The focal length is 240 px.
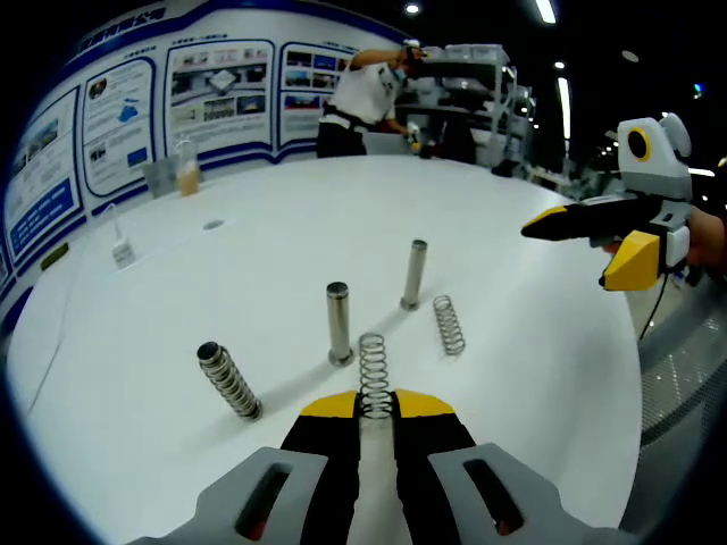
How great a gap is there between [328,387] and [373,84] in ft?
4.98

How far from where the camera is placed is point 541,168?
407.4 centimetres

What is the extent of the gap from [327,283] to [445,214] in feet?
0.95

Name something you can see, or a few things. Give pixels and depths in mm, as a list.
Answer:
- spring (372,361): 151 mm
- person (364,95): 1101 mm

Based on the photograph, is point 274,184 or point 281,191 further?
point 274,184

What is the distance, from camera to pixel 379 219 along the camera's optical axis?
36.7 cm

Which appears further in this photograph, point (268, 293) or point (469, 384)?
point (268, 293)

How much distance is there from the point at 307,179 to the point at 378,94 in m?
1.00

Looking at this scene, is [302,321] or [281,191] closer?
[302,321]

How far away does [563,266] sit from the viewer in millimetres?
286

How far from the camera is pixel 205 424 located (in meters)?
0.10

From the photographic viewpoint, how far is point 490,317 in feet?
0.63

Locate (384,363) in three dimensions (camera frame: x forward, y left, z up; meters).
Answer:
(0.150, -0.010, -0.056)

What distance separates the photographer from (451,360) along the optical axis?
15.5 cm

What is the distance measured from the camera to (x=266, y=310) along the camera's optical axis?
0.19 metres

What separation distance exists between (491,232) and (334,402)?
374 mm

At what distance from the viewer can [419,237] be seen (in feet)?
1.05

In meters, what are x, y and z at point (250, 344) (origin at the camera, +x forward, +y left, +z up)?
(0.157, 0.087, -0.049)
